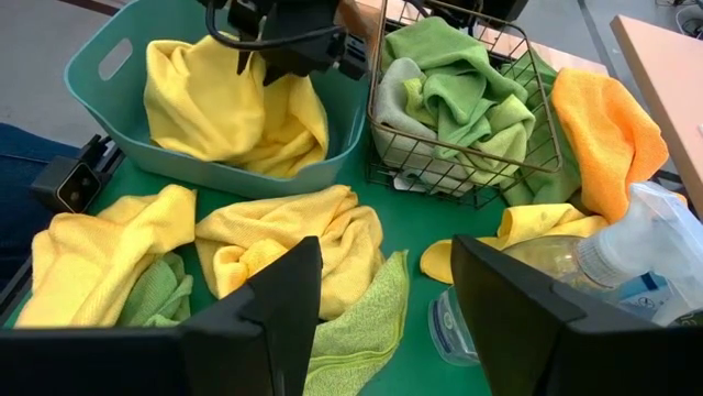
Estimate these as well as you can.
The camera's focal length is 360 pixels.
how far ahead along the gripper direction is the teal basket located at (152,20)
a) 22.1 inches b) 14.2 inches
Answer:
b)
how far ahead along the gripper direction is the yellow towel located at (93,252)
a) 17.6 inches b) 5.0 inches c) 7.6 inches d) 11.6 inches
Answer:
c)
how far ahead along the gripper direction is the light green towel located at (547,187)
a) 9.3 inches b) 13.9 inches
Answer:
b)
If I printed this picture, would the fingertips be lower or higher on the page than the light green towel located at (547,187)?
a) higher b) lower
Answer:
b)
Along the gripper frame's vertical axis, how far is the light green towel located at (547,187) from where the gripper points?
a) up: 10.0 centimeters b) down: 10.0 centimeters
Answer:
b)
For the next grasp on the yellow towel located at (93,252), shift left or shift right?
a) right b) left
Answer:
b)
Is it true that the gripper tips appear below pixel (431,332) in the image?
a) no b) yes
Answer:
a)
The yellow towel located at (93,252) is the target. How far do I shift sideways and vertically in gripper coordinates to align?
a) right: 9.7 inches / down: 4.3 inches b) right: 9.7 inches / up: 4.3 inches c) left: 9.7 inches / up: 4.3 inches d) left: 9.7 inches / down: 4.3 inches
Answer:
d)
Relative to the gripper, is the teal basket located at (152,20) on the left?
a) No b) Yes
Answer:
b)
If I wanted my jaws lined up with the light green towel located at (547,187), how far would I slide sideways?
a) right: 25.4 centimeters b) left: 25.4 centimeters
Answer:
a)
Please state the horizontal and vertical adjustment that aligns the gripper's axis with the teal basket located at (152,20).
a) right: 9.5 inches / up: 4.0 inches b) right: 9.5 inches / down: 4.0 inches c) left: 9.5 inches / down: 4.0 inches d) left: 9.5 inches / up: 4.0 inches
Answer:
d)
